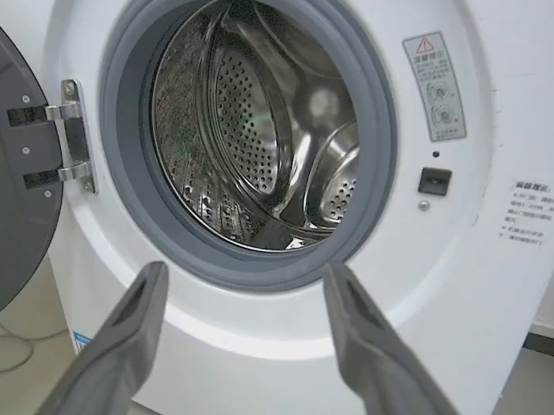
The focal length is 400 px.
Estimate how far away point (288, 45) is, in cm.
66.2
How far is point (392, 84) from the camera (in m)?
0.309
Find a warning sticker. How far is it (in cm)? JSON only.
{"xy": [427, 45], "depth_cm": 28.6}
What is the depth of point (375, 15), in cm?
29.4
